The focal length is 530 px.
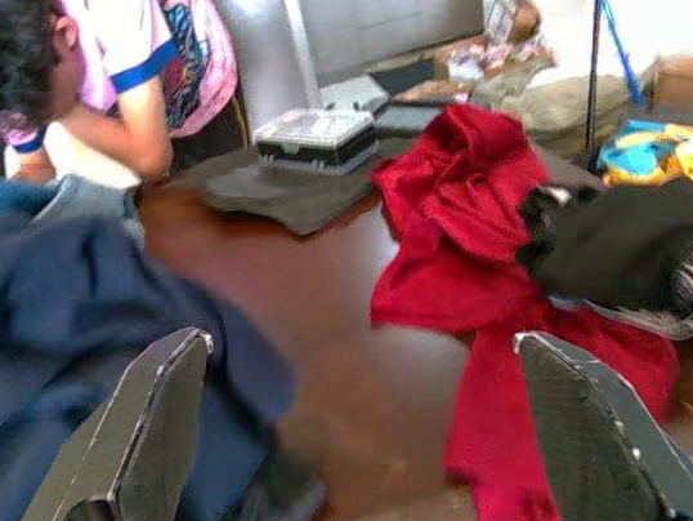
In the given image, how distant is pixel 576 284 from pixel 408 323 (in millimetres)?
133

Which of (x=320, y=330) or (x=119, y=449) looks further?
(x=320, y=330)

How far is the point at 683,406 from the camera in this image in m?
0.286

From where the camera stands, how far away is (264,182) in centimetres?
67.9

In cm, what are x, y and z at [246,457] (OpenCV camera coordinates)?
(-5.1, 10.0, 26.3)

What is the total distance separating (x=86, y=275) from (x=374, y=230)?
341 millimetres

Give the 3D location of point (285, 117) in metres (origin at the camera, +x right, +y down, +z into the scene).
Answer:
(-0.085, -0.199, 0.735)

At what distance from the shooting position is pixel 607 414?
0.080 metres

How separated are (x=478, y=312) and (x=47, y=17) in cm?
68.7

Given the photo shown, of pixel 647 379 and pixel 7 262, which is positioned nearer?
pixel 7 262

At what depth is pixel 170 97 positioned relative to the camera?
3.460 ft

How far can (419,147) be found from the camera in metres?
0.615

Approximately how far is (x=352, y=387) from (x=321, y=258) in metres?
0.177

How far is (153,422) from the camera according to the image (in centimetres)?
7.9

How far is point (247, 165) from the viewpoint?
2.423 ft

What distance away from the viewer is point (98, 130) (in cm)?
82.5

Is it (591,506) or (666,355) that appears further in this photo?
(666,355)

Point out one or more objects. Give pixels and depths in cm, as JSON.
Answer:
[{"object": "jeans", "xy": [34, 303], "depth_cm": 20.0}, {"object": "red cloth", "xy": [470, 253], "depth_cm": 41.1}]
